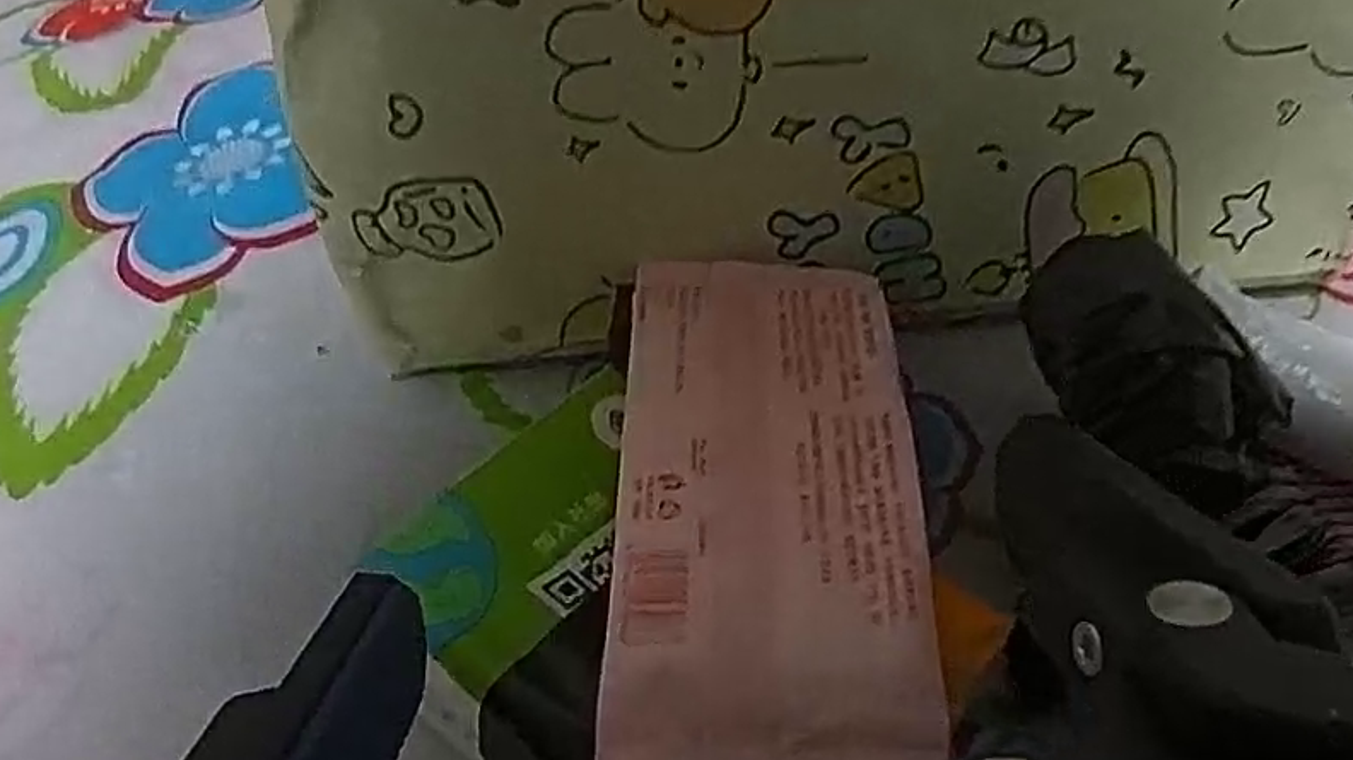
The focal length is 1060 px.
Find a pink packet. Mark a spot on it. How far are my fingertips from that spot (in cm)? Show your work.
Where the fingertips would meet: pixel (735, 587), depth ≈ 13.1 cm
Pink packet: pixel (769, 658), depth ≈ 11.3 cm
Ahead = object depth − fingertip depth = 11.3 − 13.1 = -1.8 cm
Right of the fingertips ≈ 0.4 cm
Down from the fingertips ≈ 0.4 cm
Distance = √(ahead² + right² + down²) = √((-1.8)² + 0.4² + 0.4²) = 1.9 cm
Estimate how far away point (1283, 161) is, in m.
0.17
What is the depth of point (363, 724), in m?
0.09
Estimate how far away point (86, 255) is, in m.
0.21
